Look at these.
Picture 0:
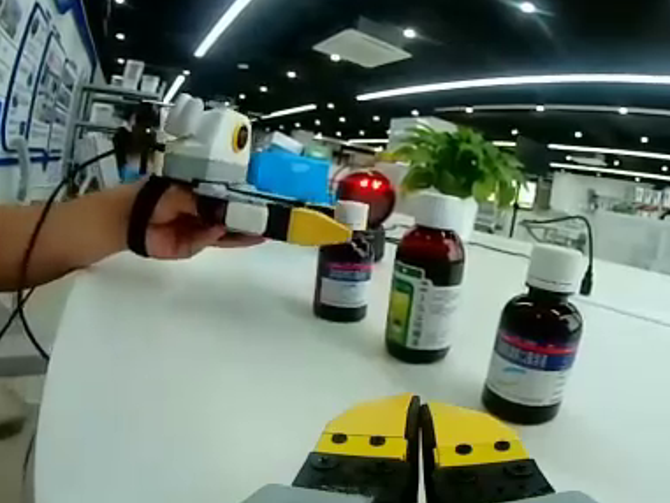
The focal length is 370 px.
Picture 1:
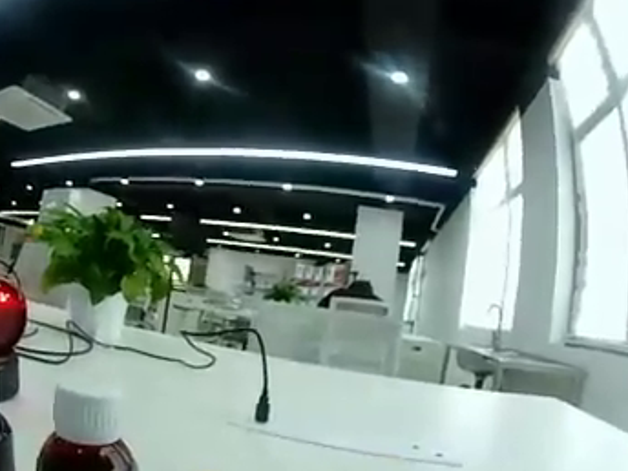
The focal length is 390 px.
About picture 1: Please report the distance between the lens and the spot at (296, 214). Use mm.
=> about 5351 mm
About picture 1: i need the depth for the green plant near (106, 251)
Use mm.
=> about 749 mm
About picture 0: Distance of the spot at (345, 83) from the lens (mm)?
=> about 5164 mm
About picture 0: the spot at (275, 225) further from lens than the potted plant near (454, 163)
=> no
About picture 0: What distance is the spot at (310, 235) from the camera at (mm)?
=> about 292 mm
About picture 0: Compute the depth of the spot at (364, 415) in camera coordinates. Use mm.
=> about 95 mm
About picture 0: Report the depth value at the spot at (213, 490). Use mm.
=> about 123 mm
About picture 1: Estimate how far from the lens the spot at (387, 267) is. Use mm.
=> about 5094 mm
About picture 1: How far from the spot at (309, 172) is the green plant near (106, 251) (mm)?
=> about 4291 mm
